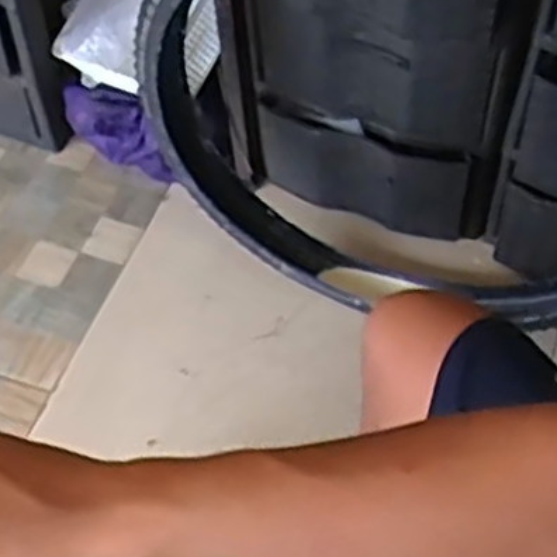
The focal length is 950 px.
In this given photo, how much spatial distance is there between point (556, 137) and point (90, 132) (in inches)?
26.34

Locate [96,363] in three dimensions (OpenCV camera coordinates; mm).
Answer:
(-234, 107, 1278)

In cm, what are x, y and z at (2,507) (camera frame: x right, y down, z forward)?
(-9.9, 8.1, 36.5)

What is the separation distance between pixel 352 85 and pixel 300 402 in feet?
1.39

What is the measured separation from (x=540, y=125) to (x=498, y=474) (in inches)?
27.33

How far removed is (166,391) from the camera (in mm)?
1276

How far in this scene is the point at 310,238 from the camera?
1316mm

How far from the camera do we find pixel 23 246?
4.510ft

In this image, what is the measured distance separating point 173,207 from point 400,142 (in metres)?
0.38

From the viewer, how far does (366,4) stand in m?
1.01

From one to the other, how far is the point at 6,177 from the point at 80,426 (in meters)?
0.43

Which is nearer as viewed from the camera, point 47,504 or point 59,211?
point 47,504

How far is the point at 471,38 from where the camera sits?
38.85 inches

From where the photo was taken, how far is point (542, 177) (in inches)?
43.67

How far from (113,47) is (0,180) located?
322 mm

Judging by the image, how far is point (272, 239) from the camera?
1.28m

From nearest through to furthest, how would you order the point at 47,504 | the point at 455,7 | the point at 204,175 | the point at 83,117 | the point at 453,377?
the point at 47,504, the point at 453,377, the point at 455,7, the point at 204,175, the point at 83,117

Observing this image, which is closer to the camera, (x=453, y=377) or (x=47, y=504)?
(x=47, y=504)

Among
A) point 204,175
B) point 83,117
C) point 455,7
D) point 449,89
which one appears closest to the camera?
point 455,7

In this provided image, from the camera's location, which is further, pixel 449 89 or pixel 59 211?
pixel 59 211

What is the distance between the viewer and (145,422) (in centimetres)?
126.6

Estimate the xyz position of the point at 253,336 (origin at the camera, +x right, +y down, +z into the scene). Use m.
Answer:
(-0.031, 0.076, 1.301)

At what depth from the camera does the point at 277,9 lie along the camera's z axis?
3.578ft
